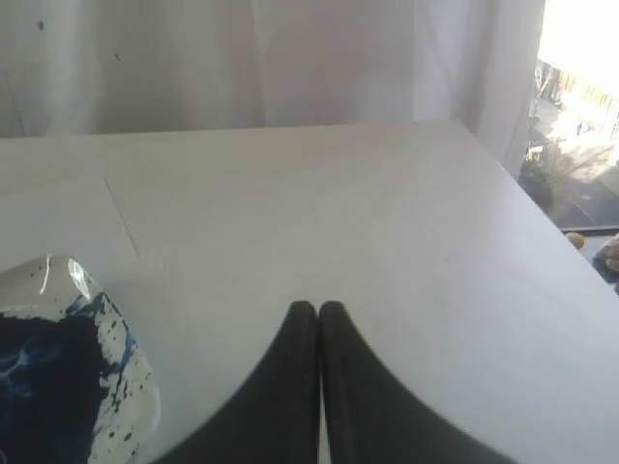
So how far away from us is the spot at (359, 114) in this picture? 809 millimeters.
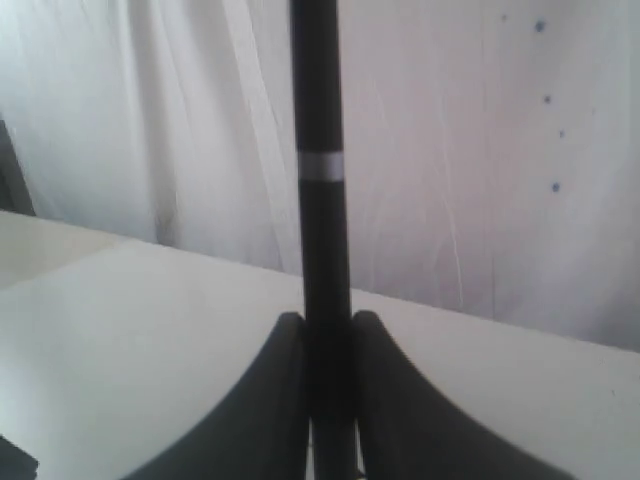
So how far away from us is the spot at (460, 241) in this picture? 677 millimeters.
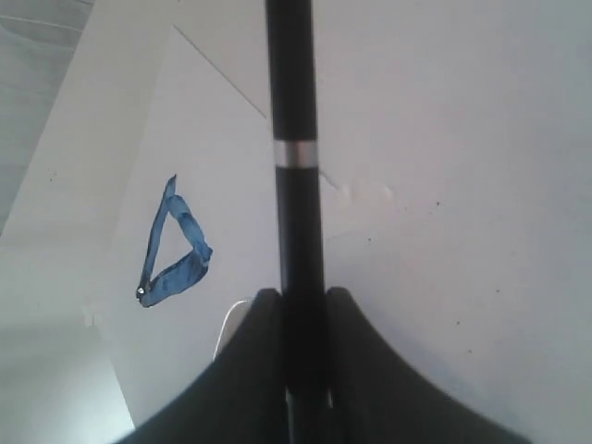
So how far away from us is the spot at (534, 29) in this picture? 145 millimeters.
